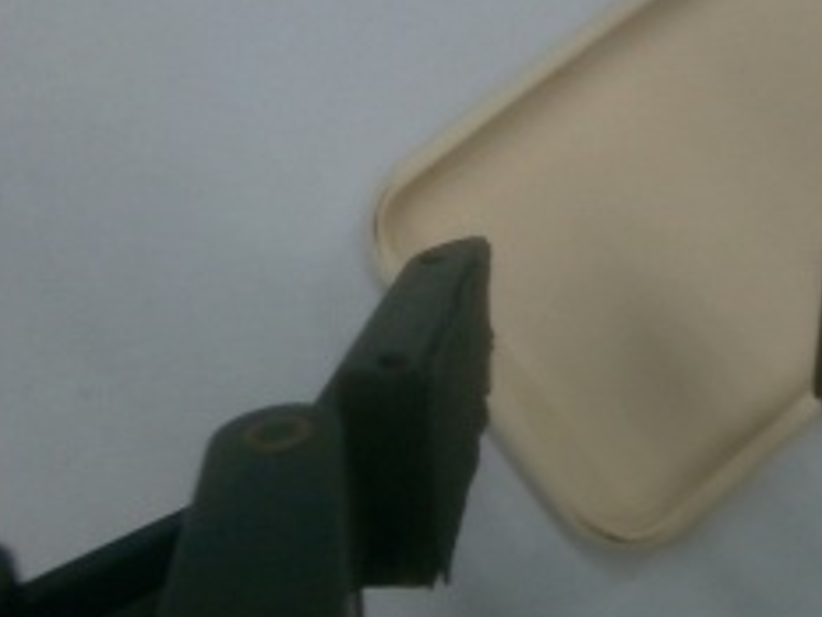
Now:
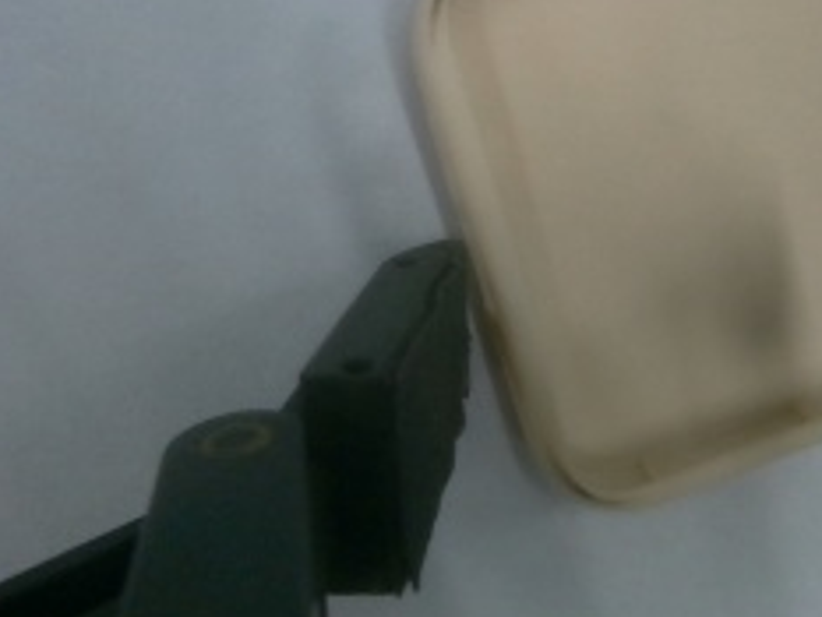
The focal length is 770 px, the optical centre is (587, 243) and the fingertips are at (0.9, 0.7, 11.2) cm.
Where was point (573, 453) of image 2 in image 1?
[587, 503]
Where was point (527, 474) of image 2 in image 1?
[553, 525]
